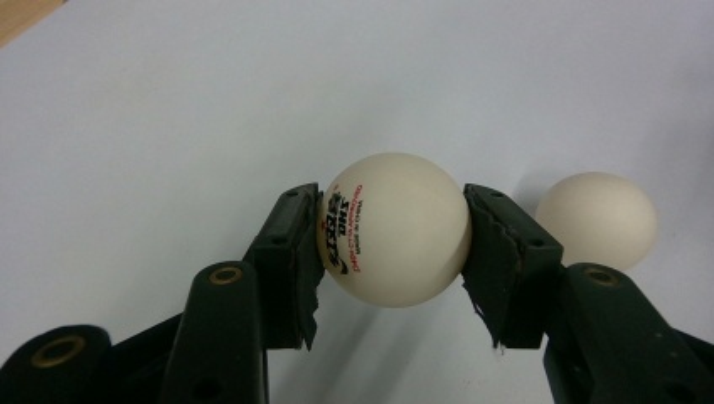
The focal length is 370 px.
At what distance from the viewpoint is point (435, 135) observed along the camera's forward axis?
0.179m

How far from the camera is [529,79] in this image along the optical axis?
19.2 cm

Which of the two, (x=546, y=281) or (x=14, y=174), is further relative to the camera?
(x=14, y=174)

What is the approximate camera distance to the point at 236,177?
0.169 metres

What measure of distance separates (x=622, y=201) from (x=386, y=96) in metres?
0.112

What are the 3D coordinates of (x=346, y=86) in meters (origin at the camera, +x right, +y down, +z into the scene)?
(-0.006, -0.060, 0.189)

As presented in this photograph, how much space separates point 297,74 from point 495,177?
113mm

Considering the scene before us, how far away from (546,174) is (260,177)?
134mm

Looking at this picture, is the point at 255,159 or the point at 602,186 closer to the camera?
the point at 602,186

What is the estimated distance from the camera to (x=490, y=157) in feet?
0.571

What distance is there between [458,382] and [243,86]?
0.555 ft

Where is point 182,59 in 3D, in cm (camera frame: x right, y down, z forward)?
(-9.4, -7.7, 19.6)

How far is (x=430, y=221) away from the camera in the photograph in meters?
0.069

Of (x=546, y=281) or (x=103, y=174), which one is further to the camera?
(x=103, y=174)

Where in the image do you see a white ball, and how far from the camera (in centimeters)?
[394,229], 6.7 centimeters

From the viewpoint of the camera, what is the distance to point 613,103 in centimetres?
18.6

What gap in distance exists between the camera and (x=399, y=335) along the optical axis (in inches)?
5.64

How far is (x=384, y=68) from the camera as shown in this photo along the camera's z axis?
19.4cm
